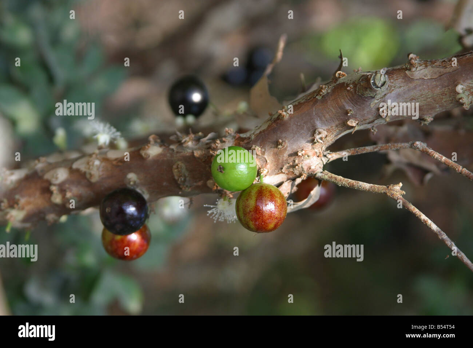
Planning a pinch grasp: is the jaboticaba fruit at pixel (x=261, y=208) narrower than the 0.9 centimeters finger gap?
No
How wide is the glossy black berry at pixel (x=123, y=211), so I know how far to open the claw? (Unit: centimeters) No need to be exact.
2 centimeters
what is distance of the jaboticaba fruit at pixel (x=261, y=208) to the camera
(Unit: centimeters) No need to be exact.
20 centimeters
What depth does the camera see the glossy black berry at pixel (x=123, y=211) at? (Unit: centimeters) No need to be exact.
22 centimeters
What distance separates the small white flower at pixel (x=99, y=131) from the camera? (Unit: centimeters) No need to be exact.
26 centimeters
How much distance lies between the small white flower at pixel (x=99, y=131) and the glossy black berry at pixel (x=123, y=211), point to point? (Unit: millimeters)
62 millimeters
